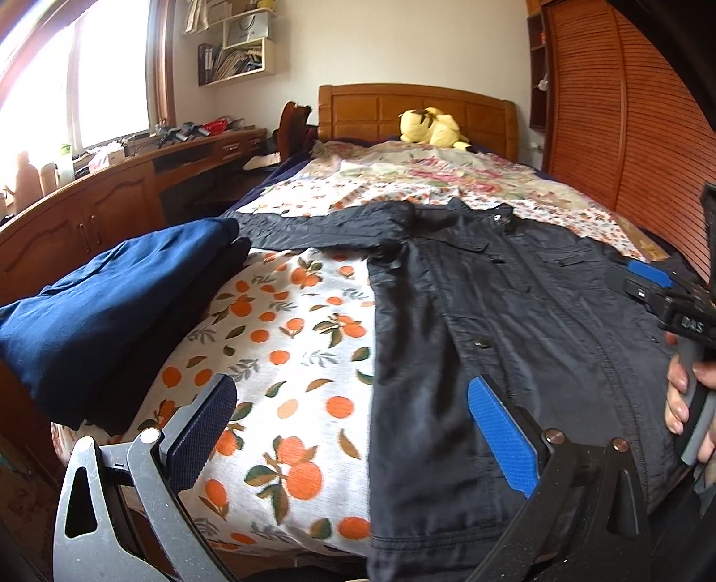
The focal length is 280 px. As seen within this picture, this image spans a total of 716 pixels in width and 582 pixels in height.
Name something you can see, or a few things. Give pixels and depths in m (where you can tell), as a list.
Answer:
- orange-print sheet (286, 340): 0.258 m
- slatted wardrobe (625, 112)
- black jacket (514, 313): 0.277 m
- folded navy garment (102, 305)
- yellow plush toy (431, 127): 1.385 m

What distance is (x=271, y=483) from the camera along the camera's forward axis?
0.142 metres

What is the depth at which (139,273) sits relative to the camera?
227 mm

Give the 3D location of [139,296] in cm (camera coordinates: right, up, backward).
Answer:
(-19.3, 0.3, -19.7)

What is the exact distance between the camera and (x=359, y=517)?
0.125 metres

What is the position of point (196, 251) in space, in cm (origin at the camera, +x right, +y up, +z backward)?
(-17.6, 5.5, -27.6)

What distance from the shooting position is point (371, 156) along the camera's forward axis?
4.371 feet

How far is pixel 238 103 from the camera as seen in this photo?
1601 millimetres

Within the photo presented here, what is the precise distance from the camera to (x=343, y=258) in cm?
40.0

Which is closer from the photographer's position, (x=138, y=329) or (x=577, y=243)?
(x=138, y=329)

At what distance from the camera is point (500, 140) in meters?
1.505

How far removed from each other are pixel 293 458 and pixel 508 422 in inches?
5.30

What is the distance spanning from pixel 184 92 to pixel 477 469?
2.207 meters

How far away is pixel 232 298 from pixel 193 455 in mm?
272

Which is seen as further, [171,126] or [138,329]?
[171,126]

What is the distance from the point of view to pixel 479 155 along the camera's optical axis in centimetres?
134.6

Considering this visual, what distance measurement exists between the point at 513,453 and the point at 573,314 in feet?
0.996

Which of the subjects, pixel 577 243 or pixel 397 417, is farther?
pixel 577 243
